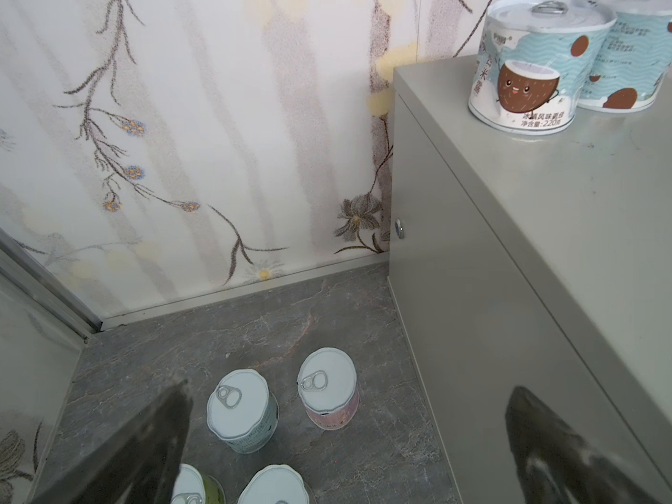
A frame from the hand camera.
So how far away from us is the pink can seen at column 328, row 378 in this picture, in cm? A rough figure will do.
The depth is 40 centimeters.
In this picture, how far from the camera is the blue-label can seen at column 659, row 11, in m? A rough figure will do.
The blue-label can seen at column 659, row 11 sits about 0.20 meters away.
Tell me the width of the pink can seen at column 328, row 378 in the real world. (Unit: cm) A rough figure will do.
7 centimeters, roughly.
